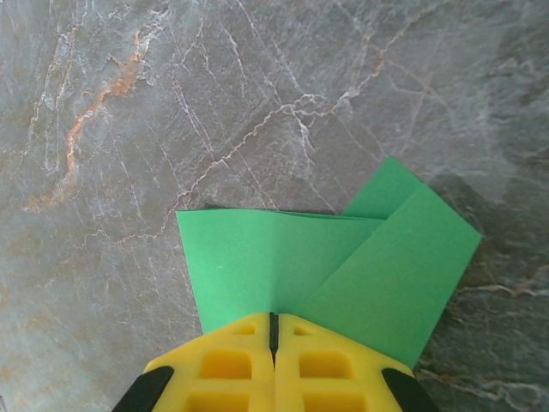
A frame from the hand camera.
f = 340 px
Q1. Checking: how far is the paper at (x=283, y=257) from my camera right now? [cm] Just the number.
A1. 8.4

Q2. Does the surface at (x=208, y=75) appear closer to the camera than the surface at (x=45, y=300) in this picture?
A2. yep

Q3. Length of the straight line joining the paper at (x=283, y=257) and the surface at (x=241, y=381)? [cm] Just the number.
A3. 3.2

